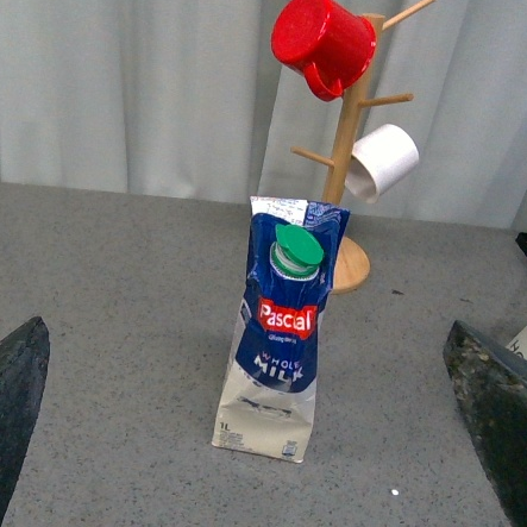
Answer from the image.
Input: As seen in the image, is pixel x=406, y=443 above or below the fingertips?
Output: below
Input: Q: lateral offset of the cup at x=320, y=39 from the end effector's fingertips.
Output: right 9.1 centimeters
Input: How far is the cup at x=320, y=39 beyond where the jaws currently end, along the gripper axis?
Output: about 34.8 centimeters
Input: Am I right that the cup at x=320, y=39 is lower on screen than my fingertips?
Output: no
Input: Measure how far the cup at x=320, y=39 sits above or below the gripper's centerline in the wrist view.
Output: up 2.1 centimeters
